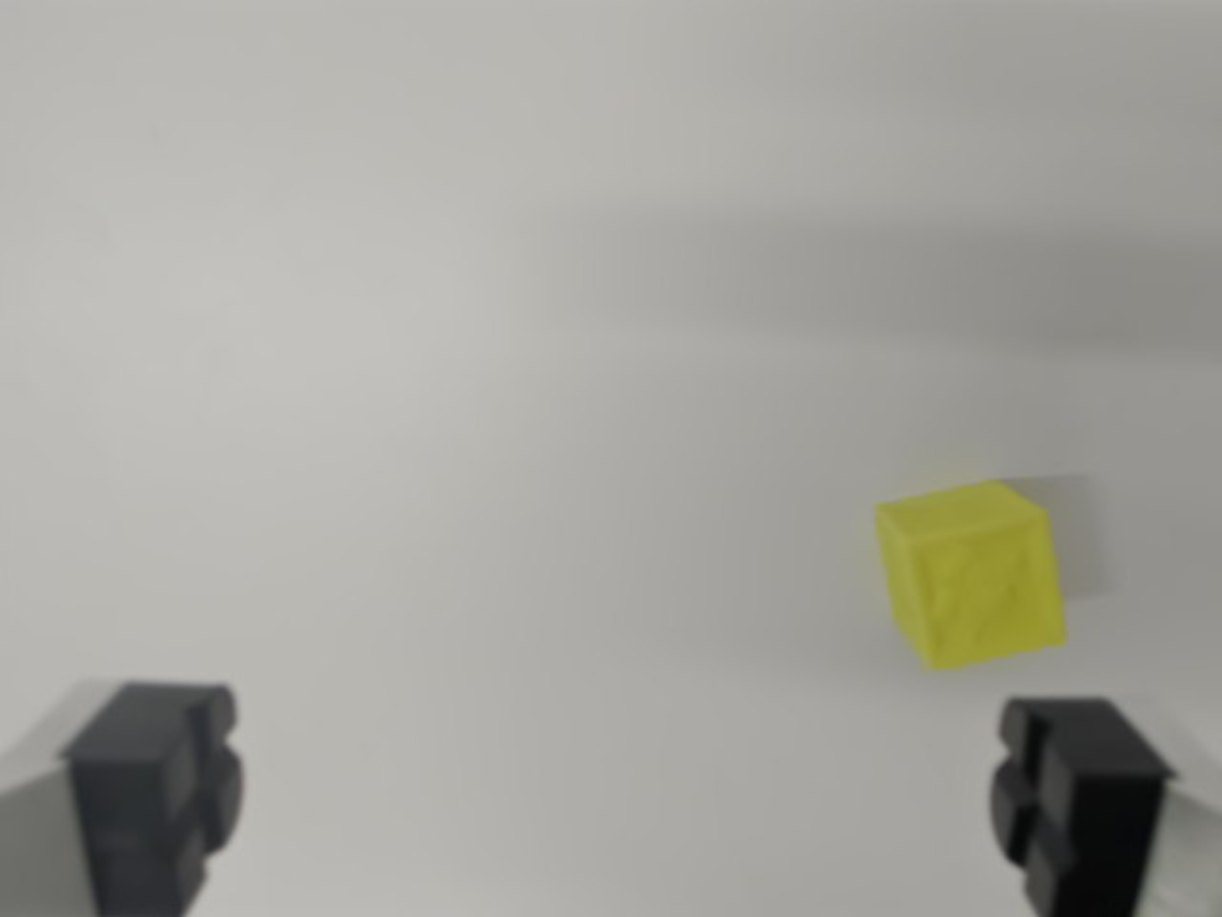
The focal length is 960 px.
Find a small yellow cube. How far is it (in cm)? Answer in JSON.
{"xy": [969, 558], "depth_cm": 37.4}
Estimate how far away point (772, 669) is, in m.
0.437
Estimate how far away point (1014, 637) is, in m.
0.385
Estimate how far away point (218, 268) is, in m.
0.406
